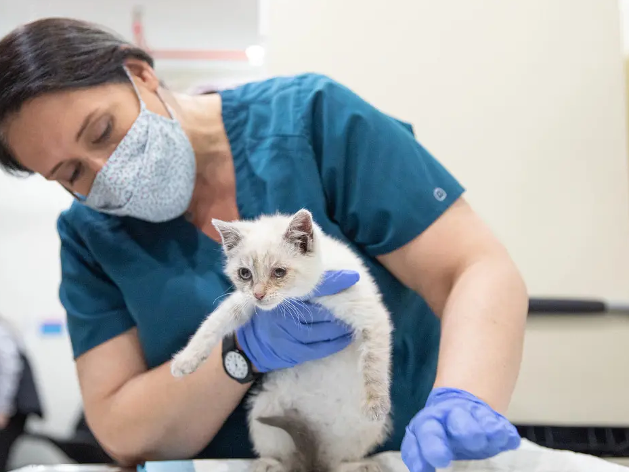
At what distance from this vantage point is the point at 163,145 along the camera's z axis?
1.13 meters

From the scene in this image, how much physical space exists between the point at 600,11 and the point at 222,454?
1.54 meters

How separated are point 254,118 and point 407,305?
1.57 feet

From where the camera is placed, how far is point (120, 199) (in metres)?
1.13

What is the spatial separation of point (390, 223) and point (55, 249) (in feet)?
17.6

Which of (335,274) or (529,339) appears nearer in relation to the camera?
(335,274)

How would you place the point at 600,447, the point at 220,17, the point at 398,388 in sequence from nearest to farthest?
1. the point at 398,388
2. the point at 600,447
3. the point at 220,17

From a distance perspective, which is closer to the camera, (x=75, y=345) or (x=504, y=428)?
(x=504, y=428)

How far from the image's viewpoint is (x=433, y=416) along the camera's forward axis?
0.83m

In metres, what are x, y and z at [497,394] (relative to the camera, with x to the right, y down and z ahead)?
(0.28, 0.24, 0.93)

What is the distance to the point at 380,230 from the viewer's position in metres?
1.11

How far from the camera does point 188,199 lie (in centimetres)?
120

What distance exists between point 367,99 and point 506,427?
133 centimetres

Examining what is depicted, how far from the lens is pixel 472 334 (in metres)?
0.96

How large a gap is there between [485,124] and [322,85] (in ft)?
2.77

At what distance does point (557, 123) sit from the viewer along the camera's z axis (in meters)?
1.90

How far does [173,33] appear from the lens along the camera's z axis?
11.6 ft

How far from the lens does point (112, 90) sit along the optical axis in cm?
111

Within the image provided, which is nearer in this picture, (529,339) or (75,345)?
(75,345)

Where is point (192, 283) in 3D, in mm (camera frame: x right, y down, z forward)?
(-234, 91, 1166)

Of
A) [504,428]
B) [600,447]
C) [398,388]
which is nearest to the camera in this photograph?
[504,428]

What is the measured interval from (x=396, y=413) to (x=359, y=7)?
1275 millimetres

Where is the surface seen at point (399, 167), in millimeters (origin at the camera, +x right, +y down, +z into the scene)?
(154, -124, 1114)
